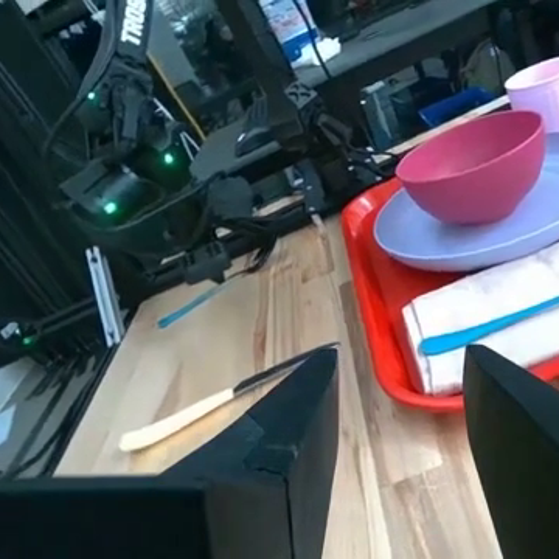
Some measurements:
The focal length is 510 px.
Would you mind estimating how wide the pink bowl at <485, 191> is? 12.7 cm
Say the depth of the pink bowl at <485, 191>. 45.4 cm
